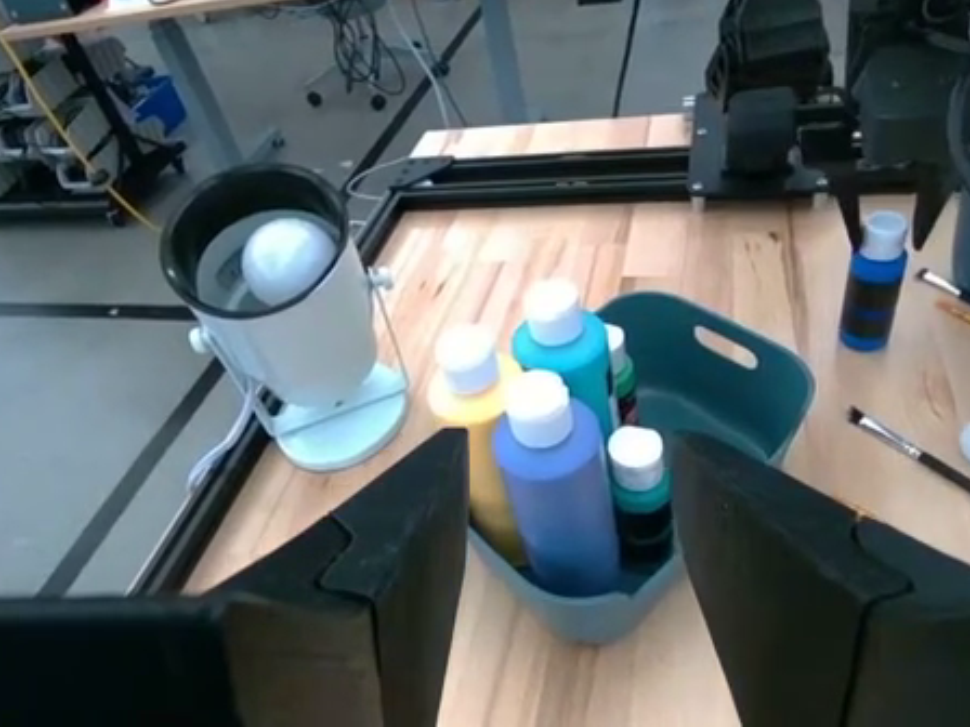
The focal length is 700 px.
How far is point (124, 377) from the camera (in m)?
2.07
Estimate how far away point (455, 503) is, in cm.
9.2
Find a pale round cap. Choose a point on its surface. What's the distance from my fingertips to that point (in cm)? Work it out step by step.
Where the fingertips would meet: at (575, 466), depth ≈ 11.0 cm
Pale round cap: at (637, 444), depth ≈ 35.0 cm
Ahead = object depth - fingertip depth = 35.0 - 11.0 = 24.0 cm
Right of the fingertips ≈ 5.3 cm
Down from the fingertips ≈ 3.1 cm
Distance = sqrt(ahead^2 + right^2 + down^2) = sqrt(24.0^2 + 5.3^2 + 3.1^2) = 24.8 cm
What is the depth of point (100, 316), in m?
2.34
